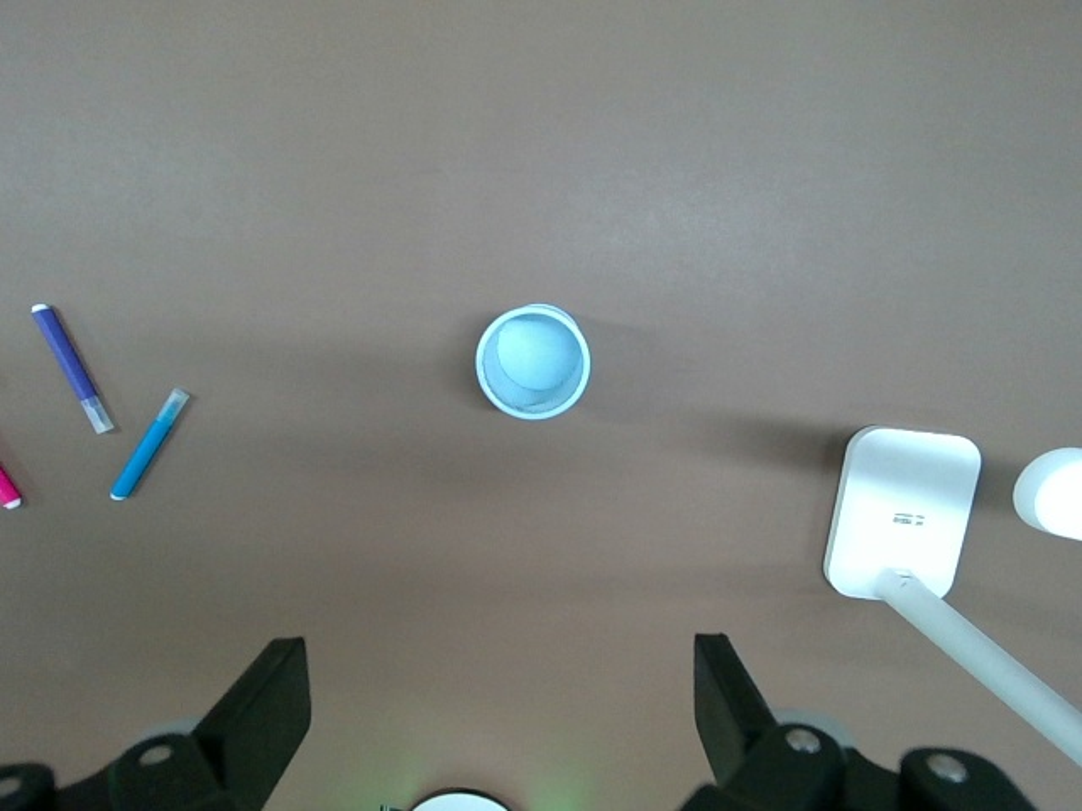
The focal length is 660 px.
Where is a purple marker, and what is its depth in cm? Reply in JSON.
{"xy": [43, 313], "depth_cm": 61.5}
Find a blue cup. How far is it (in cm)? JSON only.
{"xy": [531, 350], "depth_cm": 60.3}
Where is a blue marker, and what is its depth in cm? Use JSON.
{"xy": [159, 429], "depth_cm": 63.3}
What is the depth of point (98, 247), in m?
0.61
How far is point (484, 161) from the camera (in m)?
0.58
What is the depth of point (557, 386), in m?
0.60
